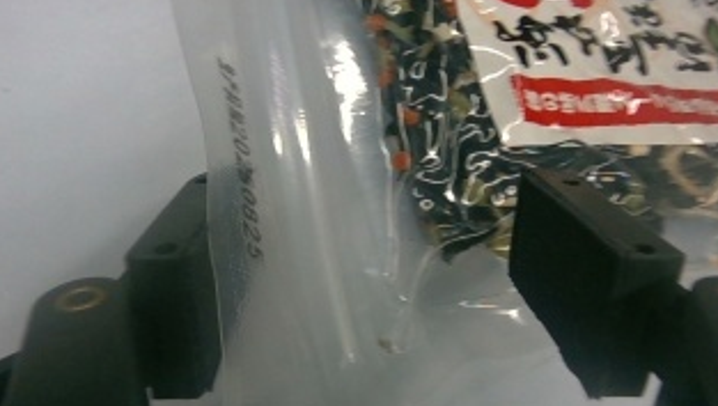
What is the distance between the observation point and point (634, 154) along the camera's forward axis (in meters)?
0.126

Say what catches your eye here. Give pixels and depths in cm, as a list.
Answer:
- bag (574, 47): 13.3 cm

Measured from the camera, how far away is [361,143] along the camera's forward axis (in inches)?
4.86

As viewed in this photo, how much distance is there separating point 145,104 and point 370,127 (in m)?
0.053

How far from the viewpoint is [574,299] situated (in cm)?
8.0

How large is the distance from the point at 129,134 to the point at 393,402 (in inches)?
3.15

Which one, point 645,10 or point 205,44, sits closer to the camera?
point 205,44

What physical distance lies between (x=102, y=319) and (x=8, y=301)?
40 millimetres

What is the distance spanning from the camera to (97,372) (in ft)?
0.177

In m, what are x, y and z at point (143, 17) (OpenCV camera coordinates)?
(-0.053, -0.046, 0.123)

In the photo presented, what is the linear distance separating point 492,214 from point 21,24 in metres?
0.113

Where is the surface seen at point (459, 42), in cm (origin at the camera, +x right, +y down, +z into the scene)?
(2.5, -4.0, 12.6)

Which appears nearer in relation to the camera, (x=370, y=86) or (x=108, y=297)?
(x=108, y=297)

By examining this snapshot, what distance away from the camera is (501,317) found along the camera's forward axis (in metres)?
0.116

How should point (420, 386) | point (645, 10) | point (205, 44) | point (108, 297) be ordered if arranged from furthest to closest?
point (645, 10)
point (205, 44)
point (420, 386)
point (108, 297)

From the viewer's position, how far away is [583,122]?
4.92 inches

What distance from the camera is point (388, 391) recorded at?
0.328 feet

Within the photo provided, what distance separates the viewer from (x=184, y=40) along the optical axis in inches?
4.86
